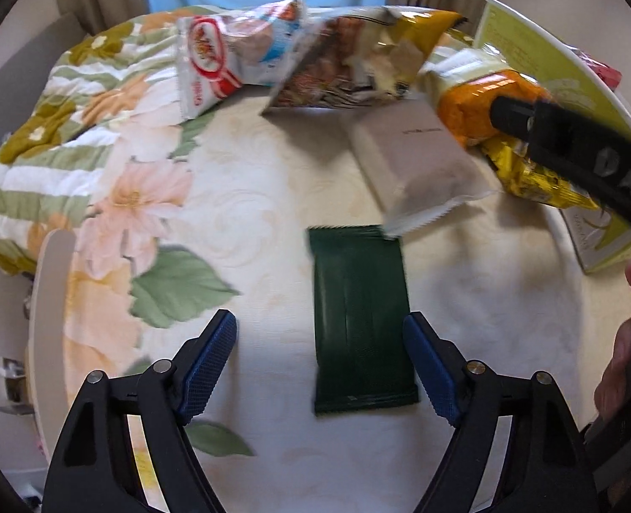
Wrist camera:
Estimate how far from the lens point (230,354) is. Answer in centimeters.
Approx. 12.2 centimeters.
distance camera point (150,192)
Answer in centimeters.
Approx. 16.1 centimeters.
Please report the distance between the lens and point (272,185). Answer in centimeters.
Approx. 16.2 centimeters.
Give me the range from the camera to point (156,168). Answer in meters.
Approx. 0.169 meters.
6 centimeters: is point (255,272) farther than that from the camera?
Yes.
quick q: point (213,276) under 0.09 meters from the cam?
No.
